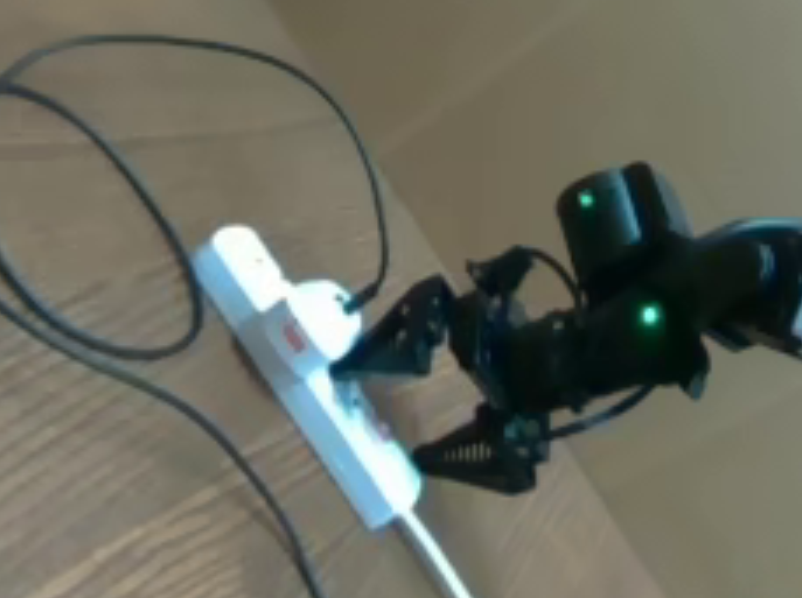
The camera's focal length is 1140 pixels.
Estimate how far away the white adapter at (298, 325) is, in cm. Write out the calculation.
Actual size ~ 20.4 cm
Edges: (230, 228), (416, 495)
Apparent size = sqrt((416 - 230)**2 + (495 - 228)**2) = 325 px
Distance = focal length * actual size / apparent size = 1140 * 20.4 / 325 = 71.6 cm
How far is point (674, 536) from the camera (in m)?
1.059
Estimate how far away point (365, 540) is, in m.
0.689
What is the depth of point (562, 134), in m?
1.036
